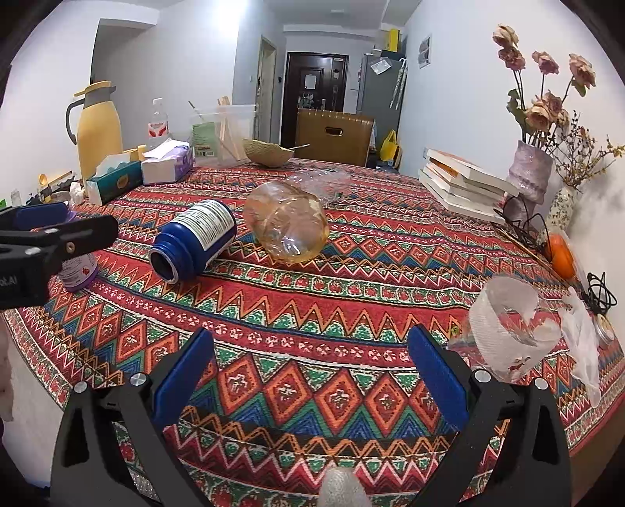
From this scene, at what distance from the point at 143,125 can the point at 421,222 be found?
364.0 centimetres

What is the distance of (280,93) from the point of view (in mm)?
3807

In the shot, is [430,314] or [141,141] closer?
[430,314]

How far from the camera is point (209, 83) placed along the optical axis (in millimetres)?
2069

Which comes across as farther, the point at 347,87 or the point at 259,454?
the point at 347,87

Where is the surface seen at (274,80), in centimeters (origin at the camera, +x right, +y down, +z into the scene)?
(-64.7, -315.3, 338.5)

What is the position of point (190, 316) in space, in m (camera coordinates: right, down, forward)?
(-0.110, 0.053, 0.195)

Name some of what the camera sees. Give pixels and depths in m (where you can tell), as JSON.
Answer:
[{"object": "blue jar", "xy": [195, 242], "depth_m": 0.209}, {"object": "clear cut-off plastic cup", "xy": [508, 332]}]

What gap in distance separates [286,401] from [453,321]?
18.1 centimetres

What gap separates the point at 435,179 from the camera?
1.898 feet

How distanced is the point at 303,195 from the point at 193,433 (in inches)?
9.28

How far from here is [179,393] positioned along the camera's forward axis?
70mm

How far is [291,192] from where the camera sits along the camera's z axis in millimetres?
253

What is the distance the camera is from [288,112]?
13.635 feet

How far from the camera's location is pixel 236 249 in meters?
0.286

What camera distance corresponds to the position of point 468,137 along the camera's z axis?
986 millimetres

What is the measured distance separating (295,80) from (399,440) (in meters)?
5.127

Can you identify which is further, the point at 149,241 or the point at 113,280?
the point at 149,241
